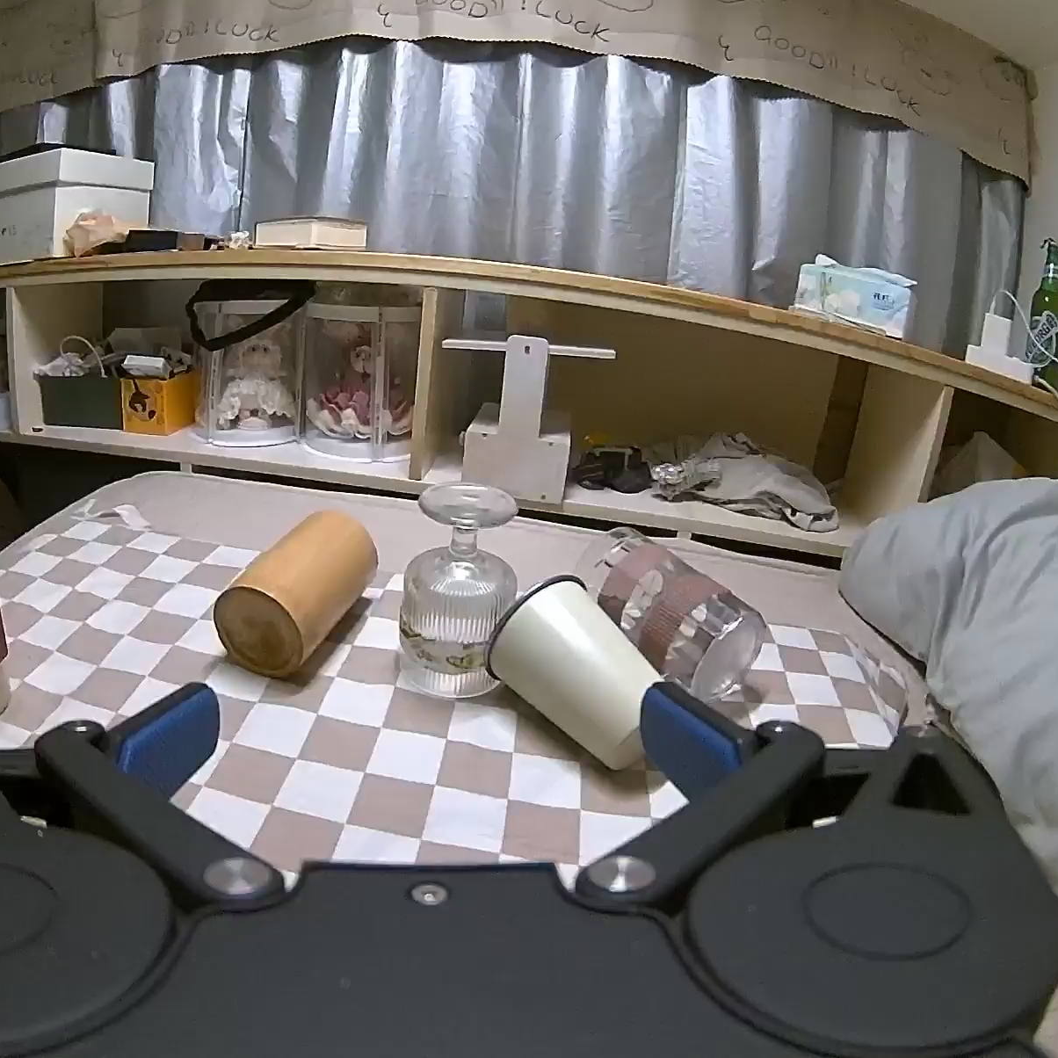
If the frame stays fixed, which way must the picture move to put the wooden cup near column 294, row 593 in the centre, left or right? right
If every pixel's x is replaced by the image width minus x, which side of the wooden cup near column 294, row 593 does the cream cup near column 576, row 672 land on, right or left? left
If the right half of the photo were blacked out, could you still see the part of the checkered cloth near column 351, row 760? yes
